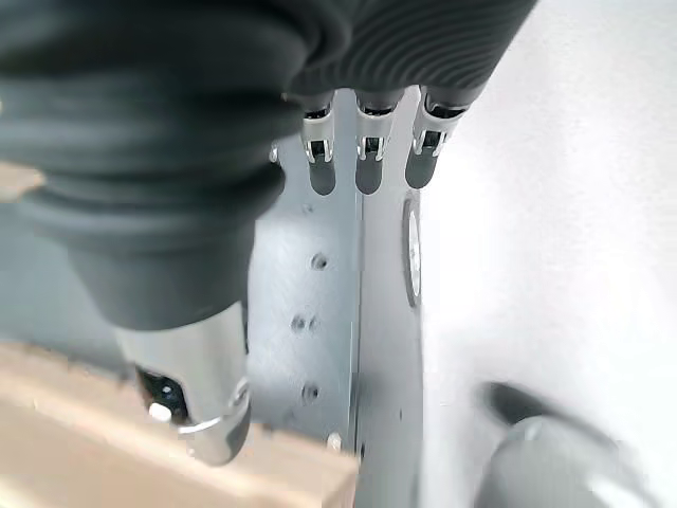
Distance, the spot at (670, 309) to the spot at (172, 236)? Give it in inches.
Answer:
That's roughly 26.8 inches.
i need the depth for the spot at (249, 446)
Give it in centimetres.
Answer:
Estimated at 17.7 centimetres.
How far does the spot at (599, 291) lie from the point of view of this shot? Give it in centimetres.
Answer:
Looks like 51.8 centimetres.
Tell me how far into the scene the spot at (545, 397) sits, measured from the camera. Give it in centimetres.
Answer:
It's about 50.9 centimetres away.
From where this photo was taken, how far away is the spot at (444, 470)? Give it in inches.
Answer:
It's 21.2 inches away.
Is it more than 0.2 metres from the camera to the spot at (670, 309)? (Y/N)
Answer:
Y
